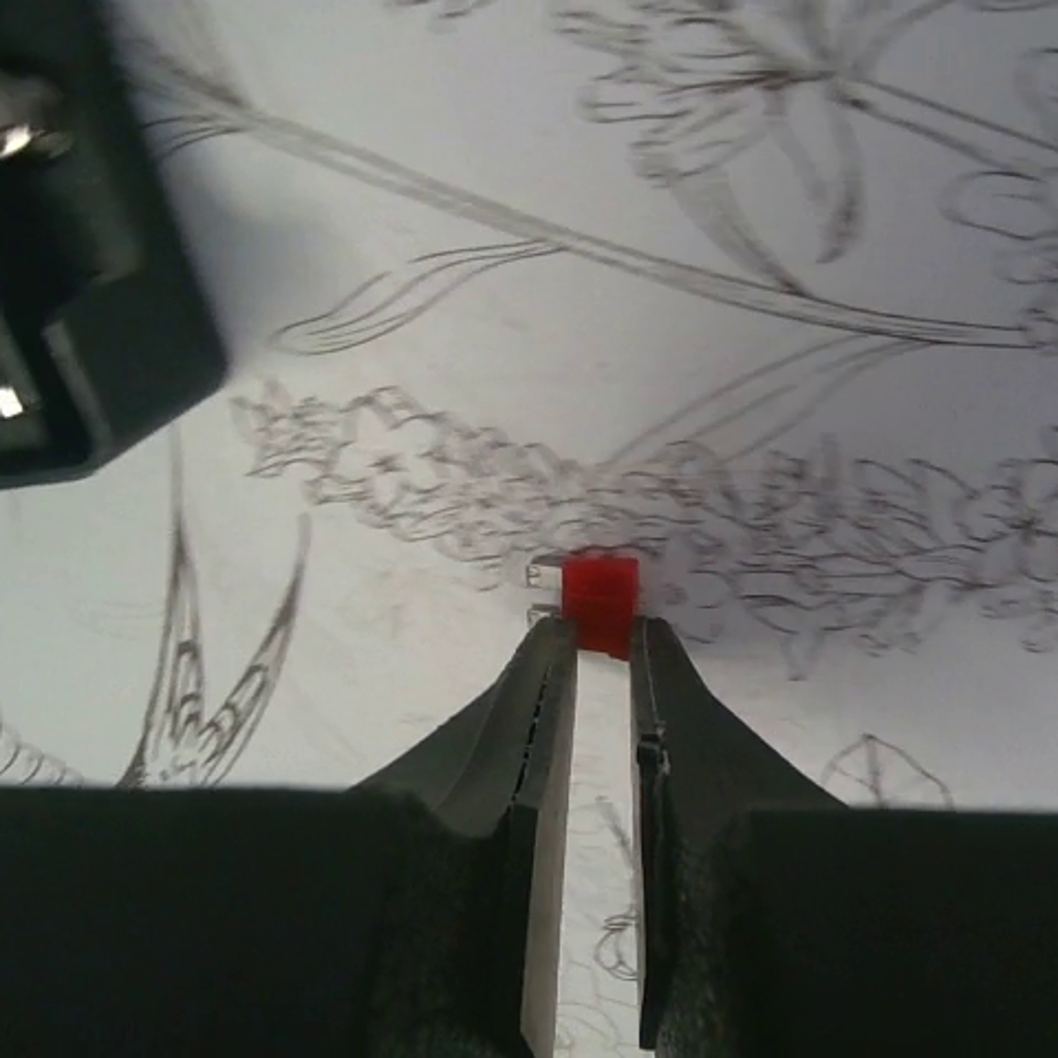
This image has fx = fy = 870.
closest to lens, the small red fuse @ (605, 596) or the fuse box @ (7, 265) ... The fuse box
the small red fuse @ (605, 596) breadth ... 1.3 cm
